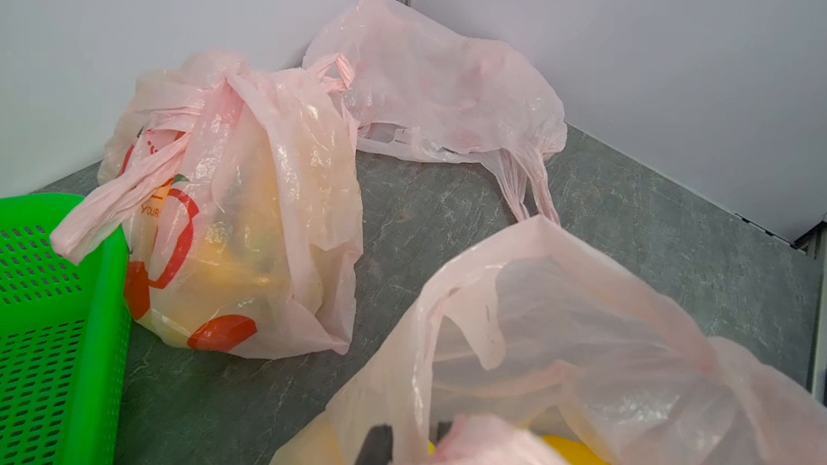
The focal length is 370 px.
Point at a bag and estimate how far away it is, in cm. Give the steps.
Position in the image: (230, 193)
Endpoints: (201, 349), (216, 53)
Apparent size = √((216 - 201)² + (349 - 53)²) = 296 px
Actual size ≈ 21.6 cm
Depth = focal length × actual size / apparent size = 370 × 21.6 / 296 = 27.0 cm
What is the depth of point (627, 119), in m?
0.564
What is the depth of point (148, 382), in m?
0.300
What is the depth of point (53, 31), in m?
0.374
